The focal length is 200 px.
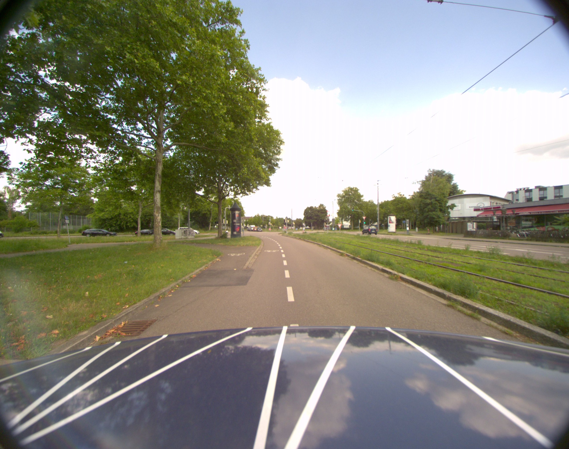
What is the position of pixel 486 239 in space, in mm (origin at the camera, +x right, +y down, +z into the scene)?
(23364, 1500, 23246)

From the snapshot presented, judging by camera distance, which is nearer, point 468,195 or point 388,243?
point 388,243

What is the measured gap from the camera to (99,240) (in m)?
24.2

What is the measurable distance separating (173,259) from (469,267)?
1220 cm

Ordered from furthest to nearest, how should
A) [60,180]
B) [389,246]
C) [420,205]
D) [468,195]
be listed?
1. [468,195]
2. [420,205]
3. [60,180]
4. [389,246]

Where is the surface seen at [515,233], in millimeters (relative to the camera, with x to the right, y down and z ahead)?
(25841, 713, 22473)

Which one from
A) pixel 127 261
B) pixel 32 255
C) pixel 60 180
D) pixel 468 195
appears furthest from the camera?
pixel 468 195

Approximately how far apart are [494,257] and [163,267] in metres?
14.3

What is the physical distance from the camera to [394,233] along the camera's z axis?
36.7 meters

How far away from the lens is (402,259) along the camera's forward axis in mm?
9429

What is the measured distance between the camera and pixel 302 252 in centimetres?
1251

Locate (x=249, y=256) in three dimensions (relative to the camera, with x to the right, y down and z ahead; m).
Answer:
(-1.79, 1.47, 9.86)

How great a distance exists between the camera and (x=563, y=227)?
20.6m

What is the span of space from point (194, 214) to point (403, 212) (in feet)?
228

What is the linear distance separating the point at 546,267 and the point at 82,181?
45248mm

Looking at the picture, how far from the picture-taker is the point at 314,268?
7845 mm

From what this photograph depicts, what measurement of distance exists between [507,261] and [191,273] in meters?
12.8

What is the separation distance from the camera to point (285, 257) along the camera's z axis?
10.8 meters

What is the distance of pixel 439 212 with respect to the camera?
34.8m

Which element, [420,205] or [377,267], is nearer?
[377,267]

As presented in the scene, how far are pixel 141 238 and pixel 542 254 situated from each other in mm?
38084

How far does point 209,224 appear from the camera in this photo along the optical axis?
2663 inches

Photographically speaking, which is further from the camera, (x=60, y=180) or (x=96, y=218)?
(x=96, y=218)
